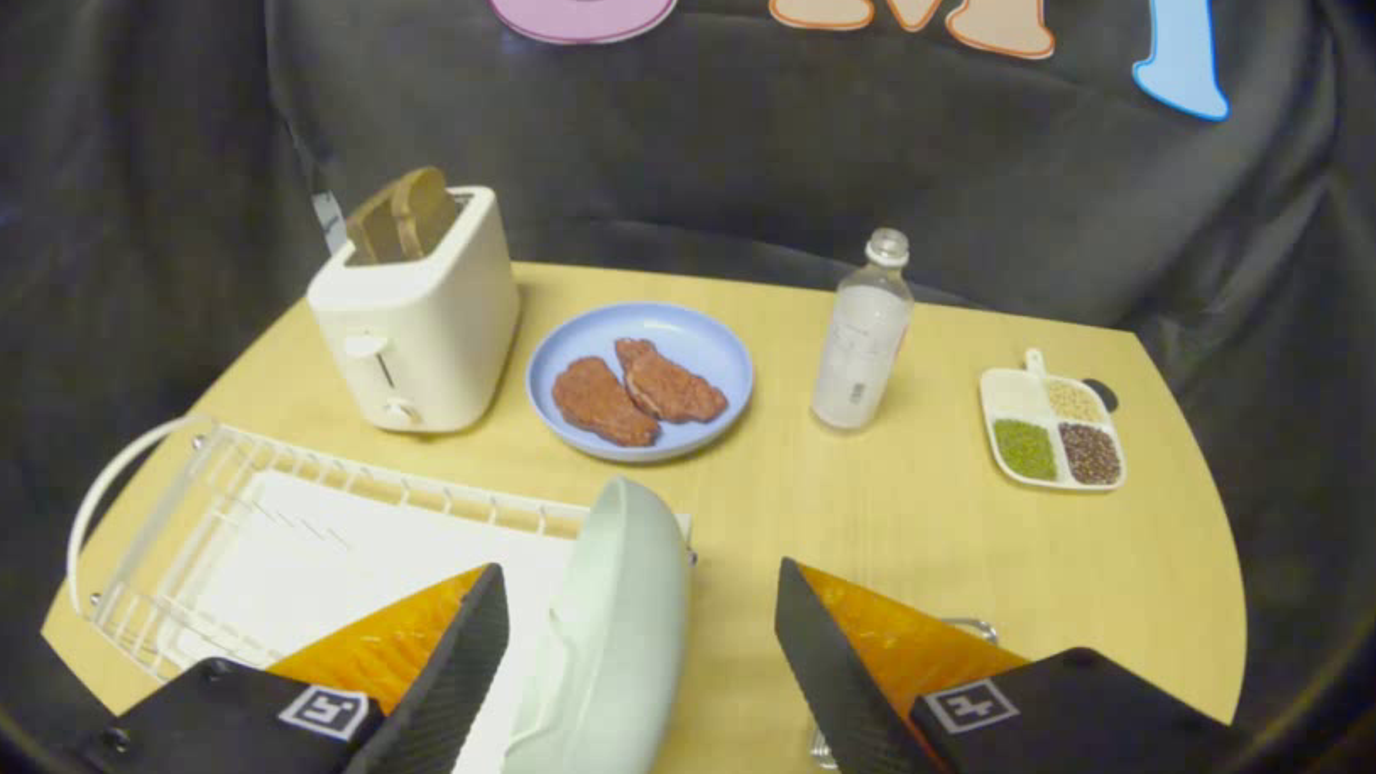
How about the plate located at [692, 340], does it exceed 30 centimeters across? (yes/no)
No
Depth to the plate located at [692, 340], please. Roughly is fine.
53 centimeters
